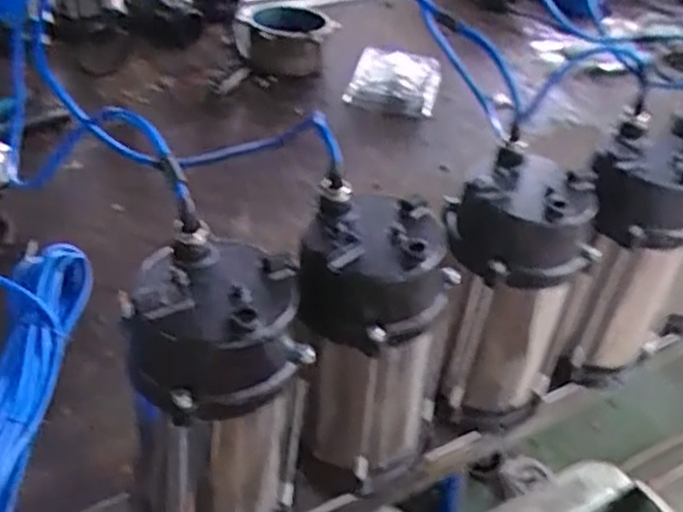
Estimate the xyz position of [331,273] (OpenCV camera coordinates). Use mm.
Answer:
(-7, 13, 537)

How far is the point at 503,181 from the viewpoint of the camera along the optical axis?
0.62 metres

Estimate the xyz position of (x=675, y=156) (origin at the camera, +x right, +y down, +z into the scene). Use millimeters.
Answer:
(305, -91, 675)

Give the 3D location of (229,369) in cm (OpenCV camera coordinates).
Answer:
(-7.6, 7.7, 50.5)

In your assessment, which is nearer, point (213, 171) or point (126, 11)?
point (213, 171)

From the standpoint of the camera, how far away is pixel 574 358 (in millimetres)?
765

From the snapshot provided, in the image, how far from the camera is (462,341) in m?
0.71

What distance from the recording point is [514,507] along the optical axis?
2.244 ft

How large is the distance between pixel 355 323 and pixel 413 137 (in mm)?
706

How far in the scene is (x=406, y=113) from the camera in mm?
1164

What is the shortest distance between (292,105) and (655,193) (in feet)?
1.98

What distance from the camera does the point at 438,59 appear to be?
48.13 inches

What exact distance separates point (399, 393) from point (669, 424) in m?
1.35

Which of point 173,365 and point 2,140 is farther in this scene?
point 2,140

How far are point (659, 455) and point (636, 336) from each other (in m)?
0.99

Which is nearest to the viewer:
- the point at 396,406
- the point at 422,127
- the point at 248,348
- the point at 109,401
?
the point at 248,348

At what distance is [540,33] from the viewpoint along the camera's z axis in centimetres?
138.3

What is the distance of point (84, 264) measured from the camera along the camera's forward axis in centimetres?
80.6

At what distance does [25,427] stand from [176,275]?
0.26 m

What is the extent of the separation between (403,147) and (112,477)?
73.3cm

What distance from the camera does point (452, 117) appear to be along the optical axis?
1.23 meters

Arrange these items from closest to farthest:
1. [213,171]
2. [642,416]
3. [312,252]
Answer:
[312,252], [213,171], [642,416]

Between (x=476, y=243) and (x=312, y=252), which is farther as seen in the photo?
(x=476, y=243)
